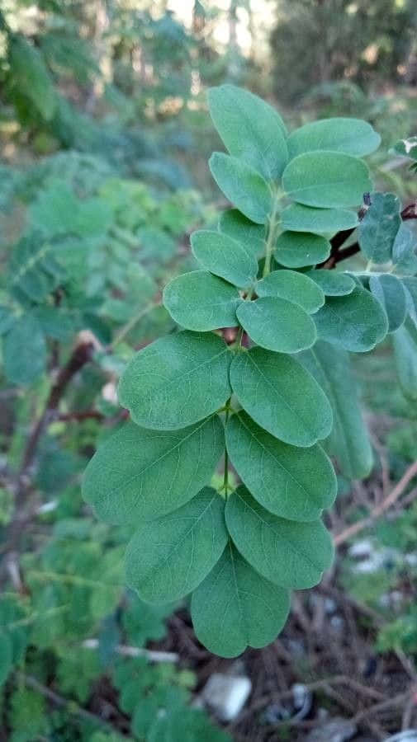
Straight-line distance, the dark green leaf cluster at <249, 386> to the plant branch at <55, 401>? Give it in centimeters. Roughly 20.5 centimeters.
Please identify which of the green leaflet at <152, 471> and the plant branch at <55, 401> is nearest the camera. The green leaflet is the nearer one.
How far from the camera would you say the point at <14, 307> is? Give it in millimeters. 324 millimeters from the camera.
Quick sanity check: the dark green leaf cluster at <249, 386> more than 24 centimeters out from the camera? nope
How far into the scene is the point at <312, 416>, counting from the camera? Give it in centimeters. The depth is 18.2 centimeters.
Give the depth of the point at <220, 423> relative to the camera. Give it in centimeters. 19.7 centimeters, roughly.
